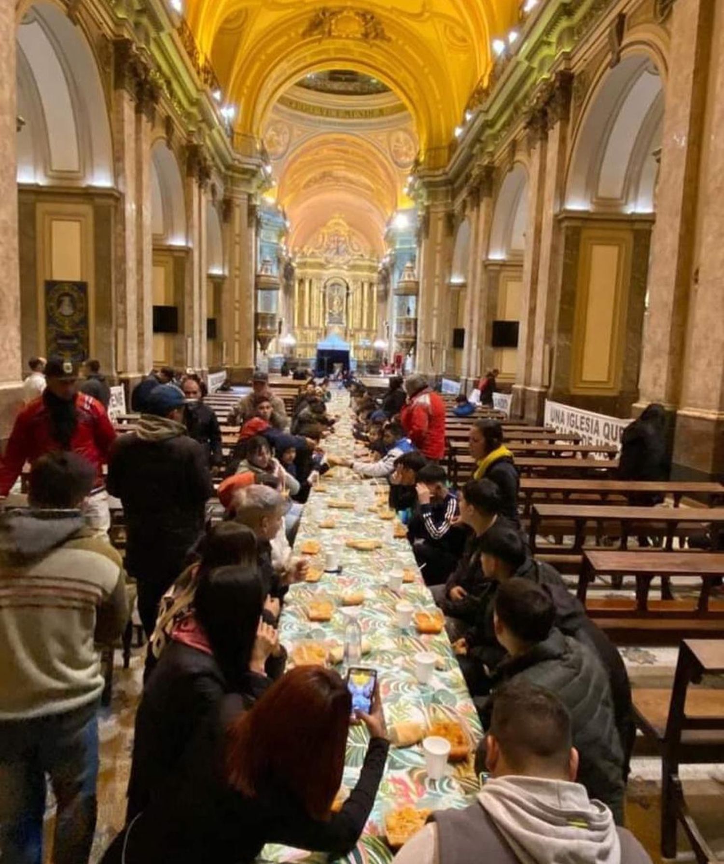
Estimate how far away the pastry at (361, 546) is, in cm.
361.7
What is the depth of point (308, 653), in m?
2.258
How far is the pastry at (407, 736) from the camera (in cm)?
185.8
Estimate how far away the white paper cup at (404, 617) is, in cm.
258.4
